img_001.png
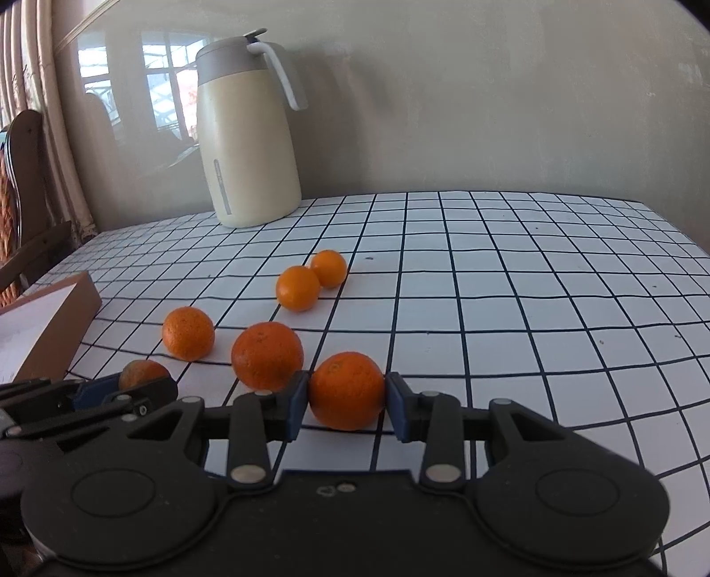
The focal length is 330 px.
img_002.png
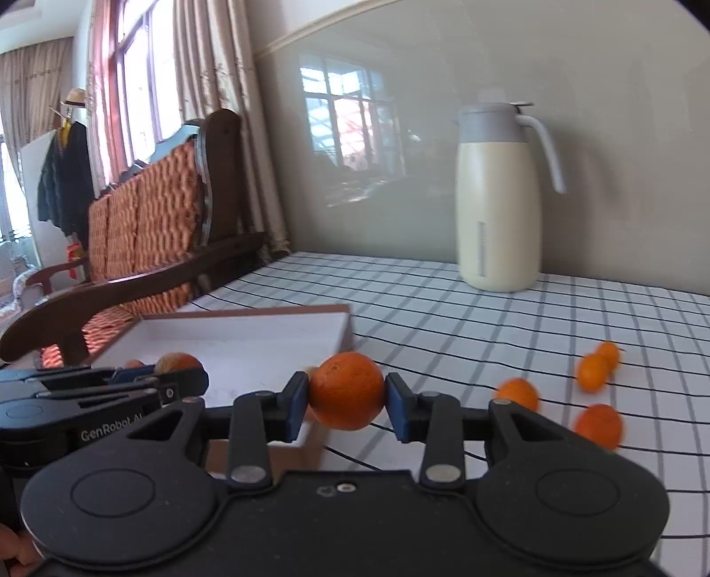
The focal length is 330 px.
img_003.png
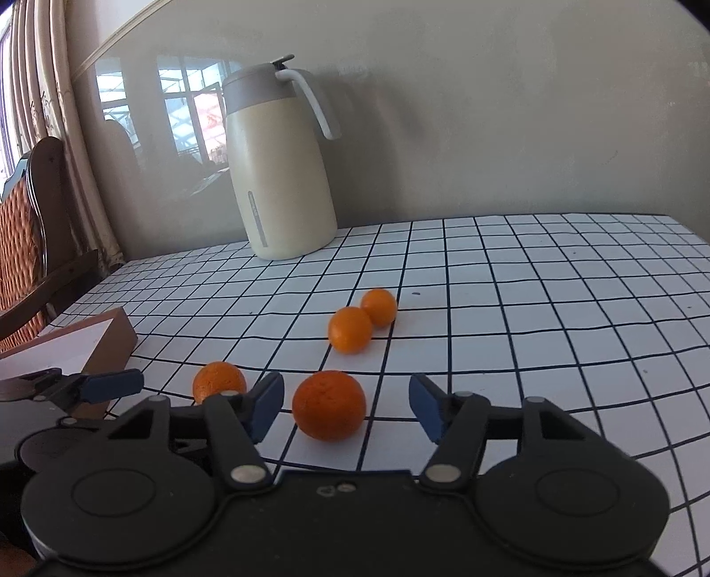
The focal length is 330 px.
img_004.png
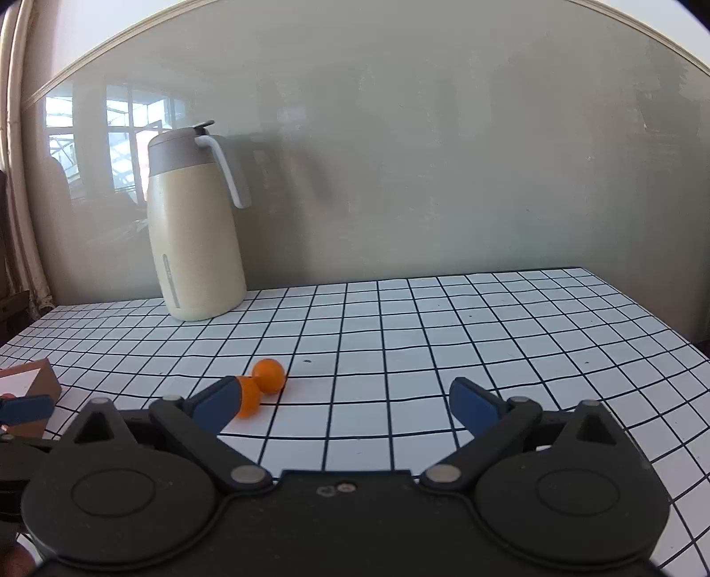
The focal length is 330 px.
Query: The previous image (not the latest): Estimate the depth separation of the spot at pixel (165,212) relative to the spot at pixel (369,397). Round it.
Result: 0.42 metres
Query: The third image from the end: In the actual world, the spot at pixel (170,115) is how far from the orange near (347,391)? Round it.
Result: 1.61 metres
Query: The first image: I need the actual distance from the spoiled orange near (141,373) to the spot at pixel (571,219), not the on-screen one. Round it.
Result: 0.47 metres
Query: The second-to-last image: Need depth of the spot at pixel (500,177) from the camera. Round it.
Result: 0.45 metres
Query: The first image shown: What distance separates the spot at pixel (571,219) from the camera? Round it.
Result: 0.34 metres
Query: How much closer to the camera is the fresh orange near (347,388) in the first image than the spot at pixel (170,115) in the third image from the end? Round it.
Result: 1.06 metres
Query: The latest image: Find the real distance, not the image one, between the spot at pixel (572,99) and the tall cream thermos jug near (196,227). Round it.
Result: 0.66 metres
